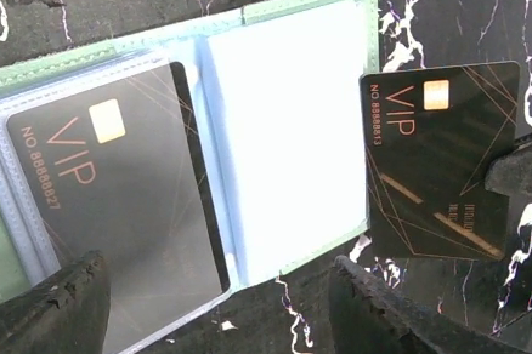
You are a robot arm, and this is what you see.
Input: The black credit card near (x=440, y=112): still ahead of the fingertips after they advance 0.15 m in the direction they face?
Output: no
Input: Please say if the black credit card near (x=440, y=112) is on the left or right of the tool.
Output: right
